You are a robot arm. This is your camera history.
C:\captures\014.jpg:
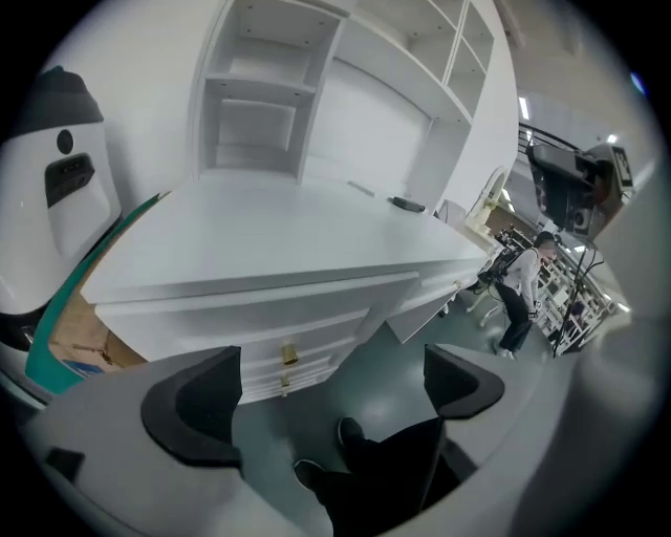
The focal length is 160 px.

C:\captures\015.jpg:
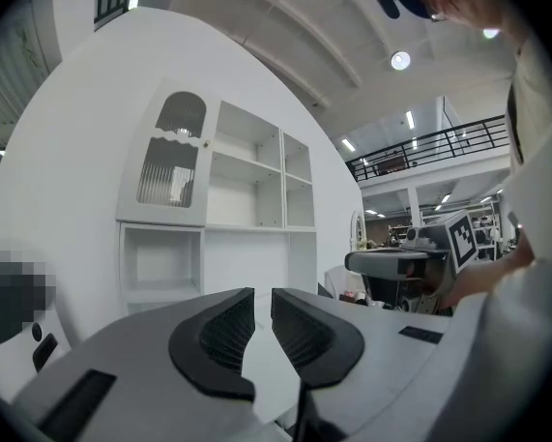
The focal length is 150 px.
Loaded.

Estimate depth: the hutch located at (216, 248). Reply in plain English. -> Looks like 29.7 inches.
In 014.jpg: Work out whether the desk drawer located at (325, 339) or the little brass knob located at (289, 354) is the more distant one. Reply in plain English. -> That's the desk drawer.
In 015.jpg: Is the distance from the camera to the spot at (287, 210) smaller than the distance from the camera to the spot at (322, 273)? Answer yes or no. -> yes
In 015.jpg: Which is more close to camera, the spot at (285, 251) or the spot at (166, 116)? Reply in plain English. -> Should be the spot at (166, 116).
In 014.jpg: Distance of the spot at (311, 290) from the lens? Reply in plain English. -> Roughly 5.8 inches from the viewpoint.
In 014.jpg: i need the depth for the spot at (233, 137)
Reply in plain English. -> 15.7 inches from the camera.
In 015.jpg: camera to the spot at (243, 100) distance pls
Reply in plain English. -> That's 37.3 inches.
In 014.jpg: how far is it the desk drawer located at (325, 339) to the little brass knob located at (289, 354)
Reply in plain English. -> Looks like 2.5 inches.
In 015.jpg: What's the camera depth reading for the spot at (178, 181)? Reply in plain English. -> Estimated at 17.1 inches.
